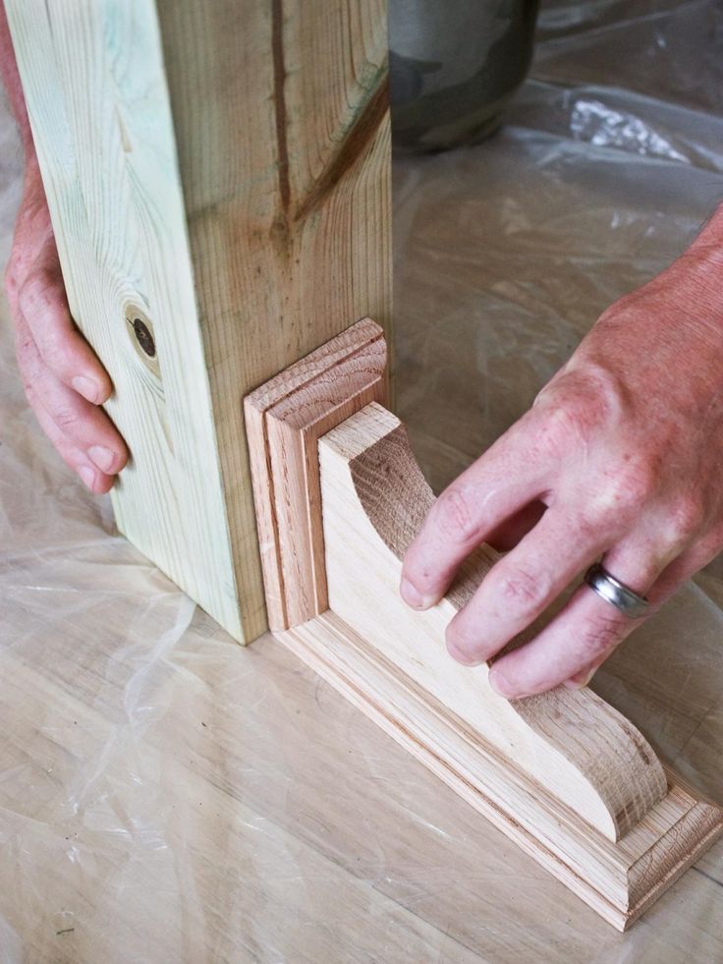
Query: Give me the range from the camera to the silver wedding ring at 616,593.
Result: It's roughly 20 in from the lens.
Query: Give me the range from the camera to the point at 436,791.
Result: It's roughly 22 in from the lens.
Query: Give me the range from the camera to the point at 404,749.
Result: It's roughly 23 in from the lens.
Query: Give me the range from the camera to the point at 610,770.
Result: It's roughly 21 in from the lens.
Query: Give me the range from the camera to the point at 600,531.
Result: It's roughly 20 in from the lens.
